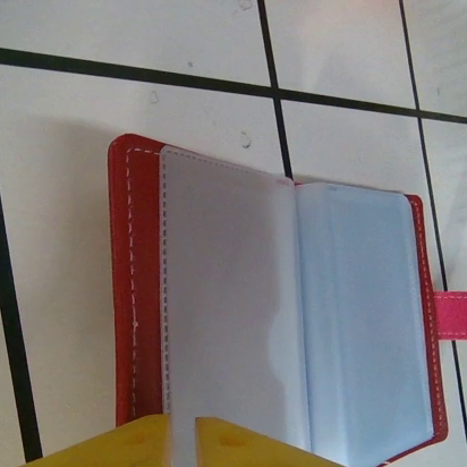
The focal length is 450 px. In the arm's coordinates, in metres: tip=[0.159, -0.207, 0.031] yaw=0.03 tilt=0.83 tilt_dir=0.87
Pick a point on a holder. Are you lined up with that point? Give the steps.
Holder: pixel (290, 306)
Where the gripper would land if lowered vertically: (124, 419)
Offset right in the picture ~ 0.053 m
Offset up in the picture ~ 0.029 m
Picture right, in the arm's axes = (cos(yaw), sin(yaw)) = (cos(0.03), sin(0.03)) = (1.000, 0.030)
Picture up, in the arm's axes = (-sin(yaw), cos(yaw)) = (-0.030, 1.000)
Move = offset right * picture right + offset up * picture up = 0.053 * (1.000, 0.030) + 0.029 * (-0.030, 1.000) = (0.052, 0.031) m
New position = tip + move = (0.159, -0.207) + (0.052, 0.031) = (0.211, -0.176) m
Length of the move = sqrt(0.052**2 + 0.031**2) = 0.061 m
Lined up (within 0.02 m)? 0.061 >= 0.02, so no
